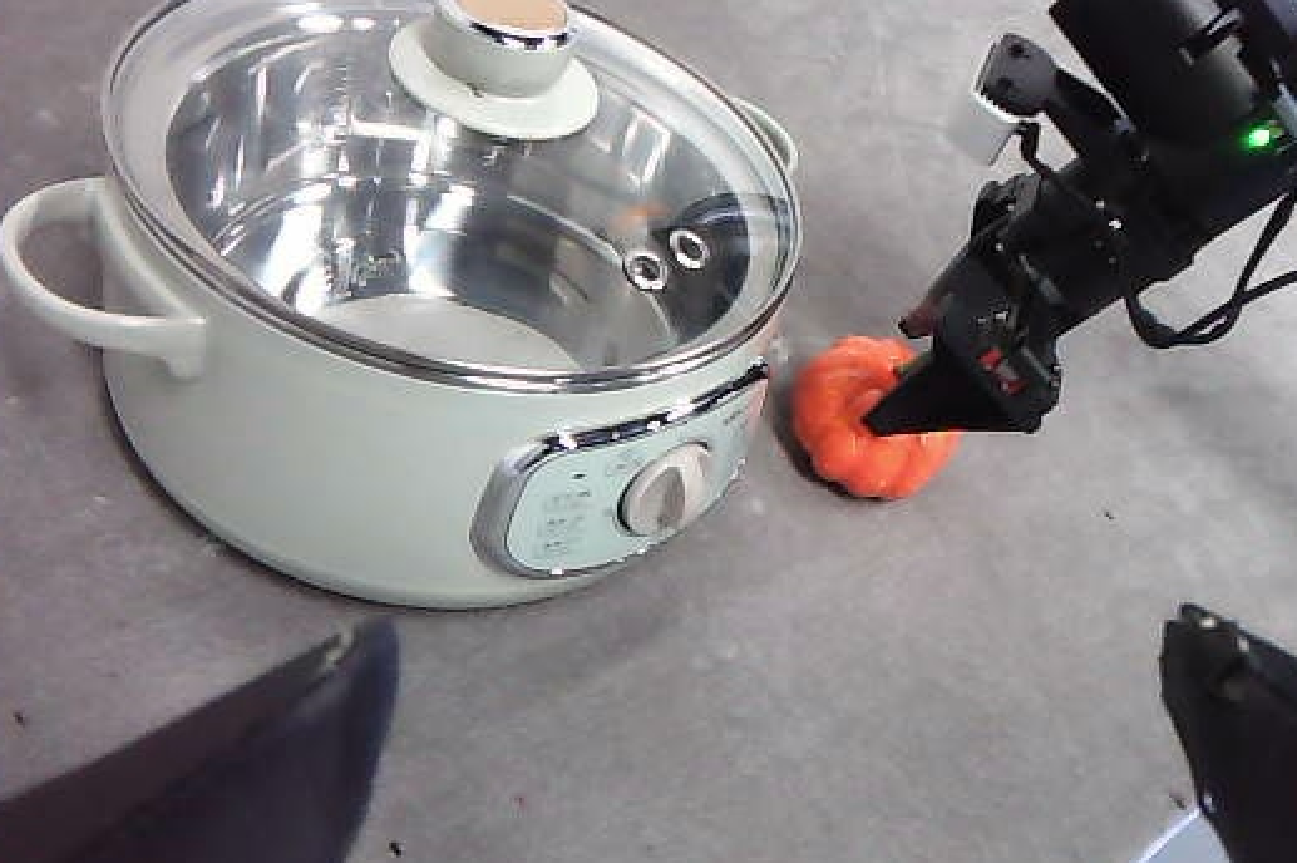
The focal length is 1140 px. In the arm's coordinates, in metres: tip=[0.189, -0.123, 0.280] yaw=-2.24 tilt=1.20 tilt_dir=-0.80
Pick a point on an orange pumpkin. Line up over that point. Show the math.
Orange pumpkin: pixel (849, 377)
Where the gripper would land: below the image
Error right in the image ≈ 0.104 m
Error up in the image ≈ 0.330 m
Image right, in the arm's axes = (cos(yaw), sin(yaw)) = (cos(-2.24), sin(-2.24)) = (-0.620, -0.784)
Image up, in the arm's axes = (-sin(yaw), cos(yaw)) = (0.784, -0.620)
Move = error right × image right + error up × image up = 0.104 × (-0.620, -0.784) + 0.330 × (0.784, -0.620) = (0.194, -0.286) m
Target = tip + move = (0.189, -0.123) + (0.194, -0.286) = (0.383, -0.409) m
Distance to move = √(0.194² + (-0.286)²) = 0.346 m
Lined up before the move (within 0.02 m)? 0.346 ≥ 0.02, so no
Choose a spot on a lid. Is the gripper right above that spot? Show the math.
Lid: pixel (598, 229)
Where the gripper would land: below the image
Error right in the image ≈ -0.025 m
Error up in the image ≈ 0.356 m
Image right, in the arm's axes = (cos(yaw), sin(yaw)) = (cos(-2.24), sin(-2.24)) = (-0.620, -0.784)
Image up, in the arm's axes = (-sin(yaw), cos(yaw)) = (0.784, -0.620)
Move = error right × image right + error up × image up = -0.025 × (-0.620, -0.784) + 0.356 × (0.784, -0.620) = (0.295, -0.201) m
Target = tip + move = (0.189, -0.123) + (0.295, -0.201) = (0.484, -0.324) m
Distance to move = √(0.295² + (-0.201)²) = 0.357 m
Lined up (within 0.02 m)? 0.357 ≥ 0.02, so no
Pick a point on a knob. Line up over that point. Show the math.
Knob: pixel (663, 497)
Where the gripper would land: below the image
Error right in the image ≈ 0.017 m
Error up in the image ≈ 0.199 m
Image right, in the arm's axes = (cos(yaw), sin(yaw)) = (cos(-2.24), sin(-2.24)) = (-0.620, -0.784)
Image up, in the arm's axes = (-sin(yaw), cos(yaw)) = (0.784, -0.620)
Move = error right × image right + error up × image up = 0.017 × (-0.620, -0.784) + 0.199 × (0.784, -0.620) = (0.145, -0.137) m
Target = tip + move = (0.189, -0.123) + (0.145, -0.137) = (0.334, -0.260) m
Distance to move = √(0.145² + (-0.137)²) = 0.199 m
Lined up before the move (within 0.02 m)? 0.199 ≥ 0.02, so no
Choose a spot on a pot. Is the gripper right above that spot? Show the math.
Pot: pixel (447, 254)
Where the gripper would land: below the image
Error right in the image ≈ -0.088 m
Error up in the image ≈ 0.356 m
Image right, in the arm's axes = (cos(yaw), sin(yaw)) = (cos(-2.24), sin(-2.24)) = (-0.620, -0.784)
Image up, in the arm's axes = (-sin(yaw), cos(yaw)) = (0.784, -0.620)
Move = error right × image right + error up × image up = -0.088 × (-0.620, -0.784) + 0.356 × (0.784, -0.620) = (0.334, -0.152) m
Target = tip + move = (0.189, -0.123) + (0.334, -0.152) = (0.523, -0.275) m
Distance to move = √(0.334² + (-0.152)²) = 0.367 m
Lined up (within 0.02 m)? 0.367 ≥ 0.02, so no
